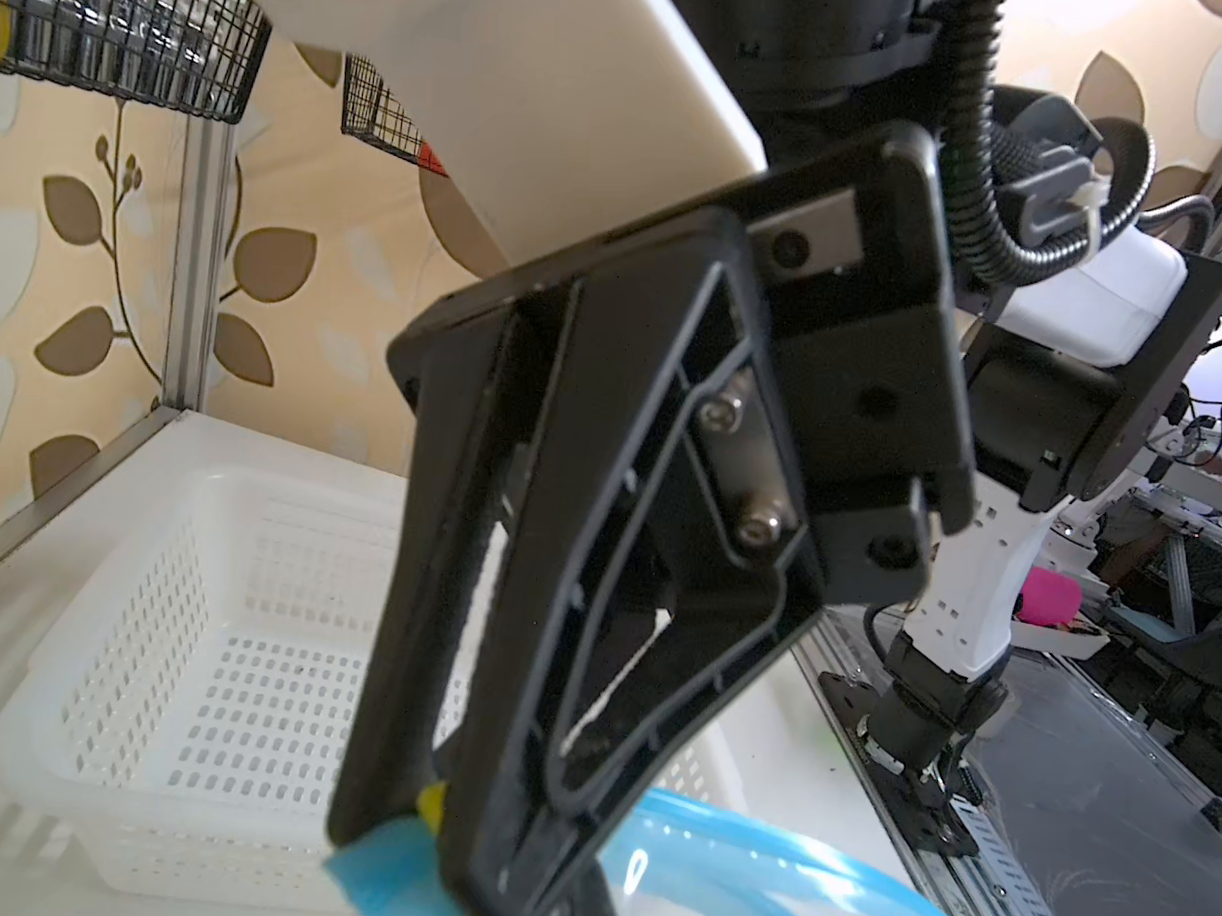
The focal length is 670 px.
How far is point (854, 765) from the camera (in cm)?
61.1
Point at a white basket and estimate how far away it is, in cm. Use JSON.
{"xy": [169, 733], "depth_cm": 38.9}
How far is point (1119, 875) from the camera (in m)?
0.61
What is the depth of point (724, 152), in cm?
10.8
